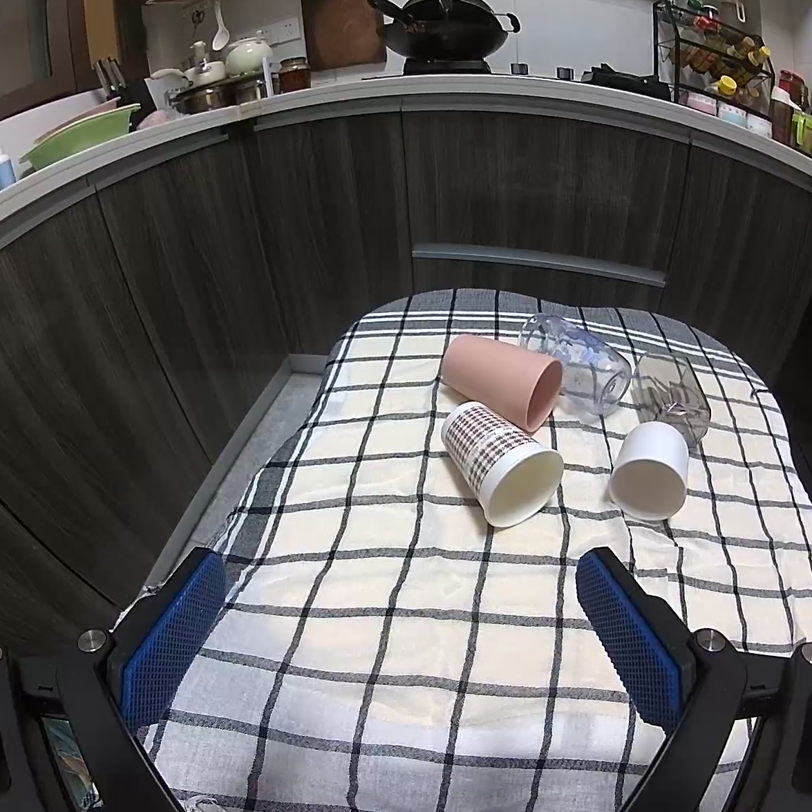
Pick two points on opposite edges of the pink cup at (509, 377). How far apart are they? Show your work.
Real size: about 12.2 cm
Edge pixels: (449, 345), (555, 403)
Apparent size = sqrt((555 - 449)^2 + (403 - 345)^2) = 121 px
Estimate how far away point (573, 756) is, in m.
0.193
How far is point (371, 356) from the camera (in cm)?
50.0
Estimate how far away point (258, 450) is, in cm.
103.9
